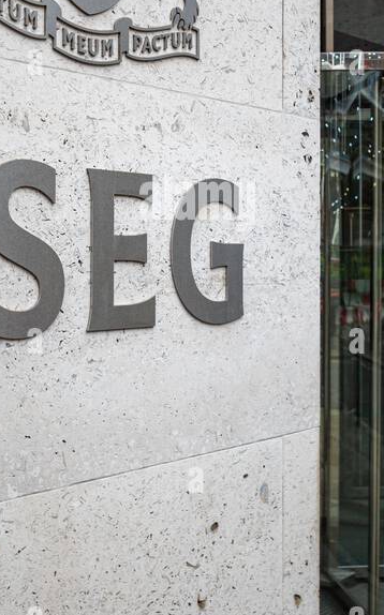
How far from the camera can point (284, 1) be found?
2.61 m

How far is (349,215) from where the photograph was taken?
500 centimetres

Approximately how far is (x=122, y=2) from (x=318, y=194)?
34.7 inches

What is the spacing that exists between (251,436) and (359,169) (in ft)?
8.68

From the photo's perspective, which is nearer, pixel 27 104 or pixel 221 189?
pixel 27 104

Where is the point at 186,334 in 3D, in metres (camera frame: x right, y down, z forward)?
(-0.01, 0.06, 2.37)

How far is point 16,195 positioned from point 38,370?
0.34 m

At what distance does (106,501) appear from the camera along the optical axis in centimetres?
218

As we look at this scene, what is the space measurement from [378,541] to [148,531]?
3002mm

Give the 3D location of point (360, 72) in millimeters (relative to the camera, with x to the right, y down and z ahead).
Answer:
(800, -1115, 4865)

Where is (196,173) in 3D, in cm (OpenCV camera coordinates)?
(1, -31, 236)

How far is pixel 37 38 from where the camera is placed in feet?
6.39

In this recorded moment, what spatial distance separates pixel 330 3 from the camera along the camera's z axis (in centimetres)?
529

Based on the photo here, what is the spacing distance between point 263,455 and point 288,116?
87 cm

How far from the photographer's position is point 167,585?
2.36 m

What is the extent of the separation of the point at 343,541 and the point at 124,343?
3398 millimetres

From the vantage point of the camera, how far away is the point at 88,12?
2.04 meters

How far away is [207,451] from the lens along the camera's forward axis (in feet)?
8.03

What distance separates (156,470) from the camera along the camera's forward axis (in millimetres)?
2302
